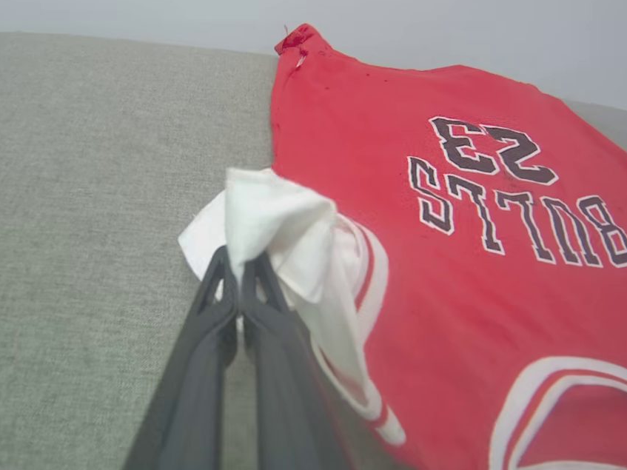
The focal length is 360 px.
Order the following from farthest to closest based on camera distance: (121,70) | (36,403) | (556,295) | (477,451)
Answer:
(121,70)
(556,295)
(477,451)
(36,403)

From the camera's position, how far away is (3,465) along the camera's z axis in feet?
0.38

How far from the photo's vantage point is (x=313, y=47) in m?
0.39

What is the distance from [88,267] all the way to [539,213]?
0.29 m

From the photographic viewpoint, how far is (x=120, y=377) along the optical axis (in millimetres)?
144

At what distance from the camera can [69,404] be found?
0.436 ft

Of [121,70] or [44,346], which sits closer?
[44,346]

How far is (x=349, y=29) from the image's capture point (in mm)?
570

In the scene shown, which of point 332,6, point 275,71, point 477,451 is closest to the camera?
point 477,451

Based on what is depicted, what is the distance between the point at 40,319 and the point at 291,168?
0.555 ft

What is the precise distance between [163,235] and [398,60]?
1.828 ft

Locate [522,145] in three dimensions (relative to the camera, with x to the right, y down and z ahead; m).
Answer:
(0.181, -0.079, 0.342)

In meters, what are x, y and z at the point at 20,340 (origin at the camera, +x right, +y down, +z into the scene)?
(-0.129, 0.047, 0.140)

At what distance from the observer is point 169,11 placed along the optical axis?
0.51 meters

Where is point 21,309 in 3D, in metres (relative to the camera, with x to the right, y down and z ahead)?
(-0.135, 0.035, 0.147)

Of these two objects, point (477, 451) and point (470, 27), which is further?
point (470, 27)

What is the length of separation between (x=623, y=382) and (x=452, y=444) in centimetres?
10.6

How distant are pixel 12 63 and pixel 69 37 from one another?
3.71 inches

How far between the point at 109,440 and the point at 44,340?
5.3 centimetres

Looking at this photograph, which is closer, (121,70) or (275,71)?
(121,70)

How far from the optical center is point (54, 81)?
0.891 feet

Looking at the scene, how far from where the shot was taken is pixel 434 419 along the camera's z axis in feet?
0.53

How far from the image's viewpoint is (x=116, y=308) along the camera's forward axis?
16.0 centimetres
